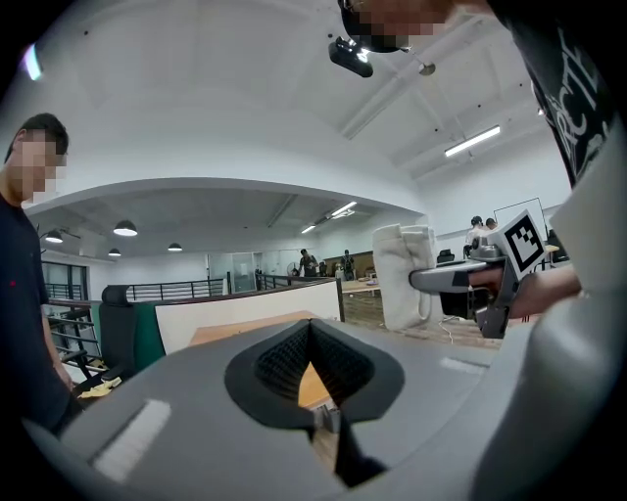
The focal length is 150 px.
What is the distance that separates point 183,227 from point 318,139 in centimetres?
571.8

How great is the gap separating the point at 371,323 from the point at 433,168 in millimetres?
4444

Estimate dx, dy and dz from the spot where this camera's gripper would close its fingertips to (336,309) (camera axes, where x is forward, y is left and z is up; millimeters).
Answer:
(1550, -265, -664)

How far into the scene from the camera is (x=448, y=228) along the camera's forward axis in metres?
3.234

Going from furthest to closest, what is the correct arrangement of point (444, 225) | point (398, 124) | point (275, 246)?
point (275, 246) > point (444, 225) > point (398, 124)

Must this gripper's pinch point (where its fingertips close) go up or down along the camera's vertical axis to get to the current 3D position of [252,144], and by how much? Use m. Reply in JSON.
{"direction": "up", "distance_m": 1.320}

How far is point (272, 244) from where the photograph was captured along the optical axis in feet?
18.853

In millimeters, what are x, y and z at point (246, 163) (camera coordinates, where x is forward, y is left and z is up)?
(1427, 743, 949)

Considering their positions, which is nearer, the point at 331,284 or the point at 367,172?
the point at 331,284

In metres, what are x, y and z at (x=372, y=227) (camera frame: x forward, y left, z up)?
(4.970, -2.090, 0.764)

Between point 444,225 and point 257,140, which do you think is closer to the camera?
point 257,140

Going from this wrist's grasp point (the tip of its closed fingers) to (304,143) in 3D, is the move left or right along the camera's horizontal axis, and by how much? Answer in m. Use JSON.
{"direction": "left", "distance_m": 0.141}

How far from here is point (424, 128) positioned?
6.967ft

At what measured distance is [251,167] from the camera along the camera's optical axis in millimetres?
1449

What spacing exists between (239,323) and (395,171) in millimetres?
4149

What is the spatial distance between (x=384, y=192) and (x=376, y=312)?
2.561m

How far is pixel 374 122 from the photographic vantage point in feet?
7.195

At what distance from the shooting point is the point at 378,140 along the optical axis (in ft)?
8.624

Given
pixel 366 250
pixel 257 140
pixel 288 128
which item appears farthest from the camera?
pixel 366 250

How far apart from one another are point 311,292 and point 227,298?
826 mm

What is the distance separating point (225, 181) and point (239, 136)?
65.2 centimetres

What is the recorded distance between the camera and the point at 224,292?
5289 mm

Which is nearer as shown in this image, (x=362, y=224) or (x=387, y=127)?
(x=387, y=127)

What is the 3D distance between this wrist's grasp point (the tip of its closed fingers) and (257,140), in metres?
2.117

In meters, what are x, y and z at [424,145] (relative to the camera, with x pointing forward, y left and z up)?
(2.563, -2.622, 2.456)

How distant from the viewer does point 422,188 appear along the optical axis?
11.919 feet

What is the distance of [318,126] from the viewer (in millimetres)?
2088
